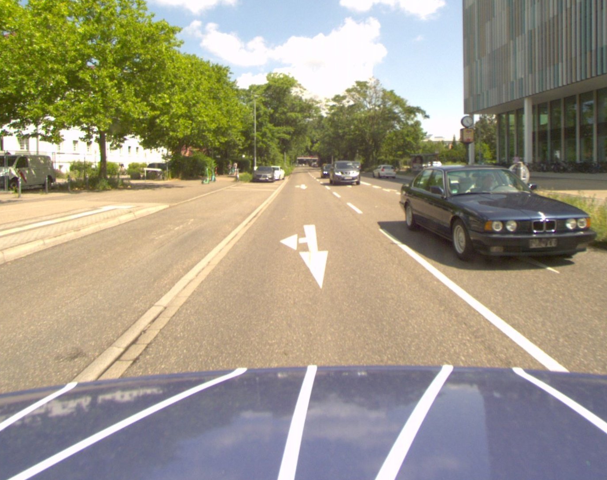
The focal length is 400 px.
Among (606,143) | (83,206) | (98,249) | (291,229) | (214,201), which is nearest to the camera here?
(98,249)

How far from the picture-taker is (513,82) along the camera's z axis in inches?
1657

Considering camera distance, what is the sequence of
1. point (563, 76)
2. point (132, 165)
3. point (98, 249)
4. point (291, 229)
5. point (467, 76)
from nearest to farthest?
1. point (98, 249)
2. point (291, 229)
3. point (563, 76)
4. point (467, 76)
5. point (132, 165)

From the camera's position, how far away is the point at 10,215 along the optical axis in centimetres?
1169

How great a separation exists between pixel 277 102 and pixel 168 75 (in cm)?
3668

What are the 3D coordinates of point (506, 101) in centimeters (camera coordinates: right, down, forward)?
(2388, -1604, 4425)

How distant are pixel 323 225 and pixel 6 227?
7.47m

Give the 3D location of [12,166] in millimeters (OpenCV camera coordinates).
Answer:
(-14395, -3688, 19853)

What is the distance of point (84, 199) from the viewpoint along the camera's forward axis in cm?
1706

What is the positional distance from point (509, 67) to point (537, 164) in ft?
39.6

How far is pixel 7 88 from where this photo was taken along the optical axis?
16.9m

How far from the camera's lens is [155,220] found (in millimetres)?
12063

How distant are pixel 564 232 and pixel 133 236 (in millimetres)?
8927

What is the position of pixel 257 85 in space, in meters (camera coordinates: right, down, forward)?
(-7.09, -23.55, 58.18)

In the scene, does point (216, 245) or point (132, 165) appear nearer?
point (216, 245)

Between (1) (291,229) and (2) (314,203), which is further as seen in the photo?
(2) (314,203)

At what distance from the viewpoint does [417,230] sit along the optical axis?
367 inches

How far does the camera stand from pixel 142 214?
1204 centimetres

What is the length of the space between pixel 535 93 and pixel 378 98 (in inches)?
1386

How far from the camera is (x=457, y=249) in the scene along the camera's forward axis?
619 centimetres

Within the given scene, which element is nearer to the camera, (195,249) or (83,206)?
(195,249)

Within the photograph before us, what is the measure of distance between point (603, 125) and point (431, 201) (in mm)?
40237

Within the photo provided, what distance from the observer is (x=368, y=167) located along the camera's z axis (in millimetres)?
69087
